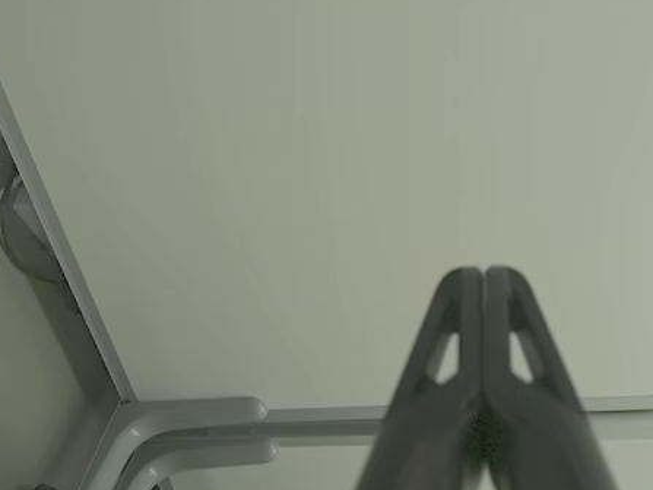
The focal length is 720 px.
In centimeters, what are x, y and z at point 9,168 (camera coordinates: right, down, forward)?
(-35.2, -8.8, 91.9)

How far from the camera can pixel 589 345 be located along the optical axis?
82.8cm

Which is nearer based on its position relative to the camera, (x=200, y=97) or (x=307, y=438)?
(x=200, y=97)

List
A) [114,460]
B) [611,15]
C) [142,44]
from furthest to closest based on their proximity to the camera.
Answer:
1. [114,460]
2. [142,44]
3. [611,15]

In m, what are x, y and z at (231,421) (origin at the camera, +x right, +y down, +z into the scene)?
(-0.118, 0.231, 0.991)

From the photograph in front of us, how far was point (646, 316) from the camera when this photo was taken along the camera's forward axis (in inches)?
31.05

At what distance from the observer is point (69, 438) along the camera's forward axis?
39.51 inches

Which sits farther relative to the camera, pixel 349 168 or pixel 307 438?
pixel 307 438

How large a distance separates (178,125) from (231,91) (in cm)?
6.9

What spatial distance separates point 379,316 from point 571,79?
0.361m

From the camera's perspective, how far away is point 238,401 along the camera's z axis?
38.61 inches

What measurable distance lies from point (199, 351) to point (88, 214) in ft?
0.697

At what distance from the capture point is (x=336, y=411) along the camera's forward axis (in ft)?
3.170

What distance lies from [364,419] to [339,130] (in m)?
0.415

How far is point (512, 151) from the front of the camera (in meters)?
0.711

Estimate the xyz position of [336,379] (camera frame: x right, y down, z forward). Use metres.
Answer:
(0.016, 0.170, 0.932)

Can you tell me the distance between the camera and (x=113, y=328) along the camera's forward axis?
94.2 cm

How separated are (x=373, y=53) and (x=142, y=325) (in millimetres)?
451

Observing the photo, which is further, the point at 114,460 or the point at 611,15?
the point at 114,460

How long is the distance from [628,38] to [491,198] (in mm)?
215

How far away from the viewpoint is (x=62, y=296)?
1.004 m

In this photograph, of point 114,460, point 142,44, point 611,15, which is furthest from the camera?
point 114,460

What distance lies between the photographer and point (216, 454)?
103.2cm
